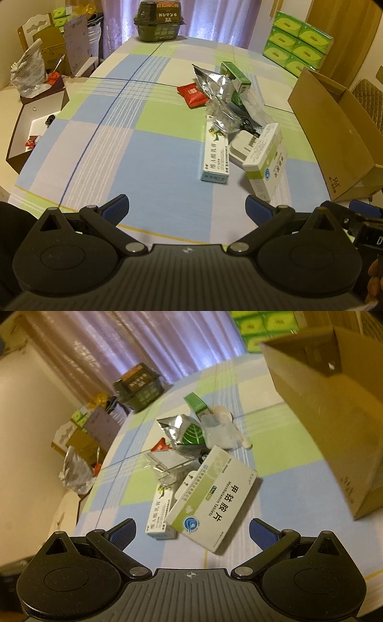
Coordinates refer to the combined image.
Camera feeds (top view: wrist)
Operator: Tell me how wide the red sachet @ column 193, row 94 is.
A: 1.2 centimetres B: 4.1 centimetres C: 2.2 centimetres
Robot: B
